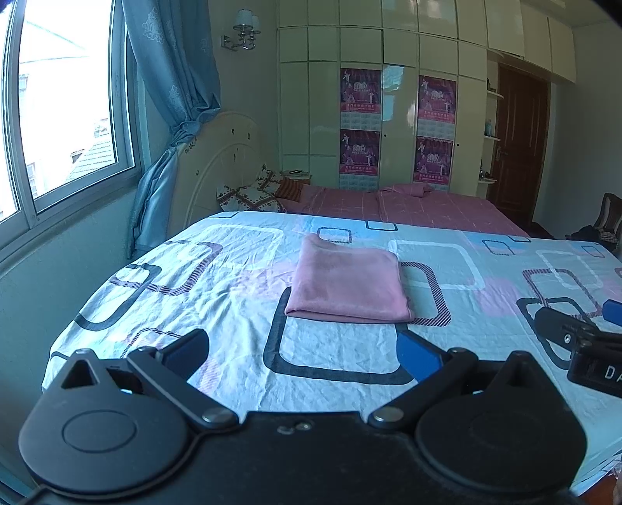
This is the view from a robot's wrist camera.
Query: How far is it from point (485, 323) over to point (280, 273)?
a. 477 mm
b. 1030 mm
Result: a
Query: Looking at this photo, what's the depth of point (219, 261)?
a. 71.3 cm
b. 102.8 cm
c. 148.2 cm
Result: a
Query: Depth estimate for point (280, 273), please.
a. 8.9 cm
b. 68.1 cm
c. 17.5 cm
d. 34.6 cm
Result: b
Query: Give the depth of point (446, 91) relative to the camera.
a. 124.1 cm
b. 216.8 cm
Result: b
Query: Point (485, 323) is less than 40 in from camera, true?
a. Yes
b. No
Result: a
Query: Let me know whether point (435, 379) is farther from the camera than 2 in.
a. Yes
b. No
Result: a
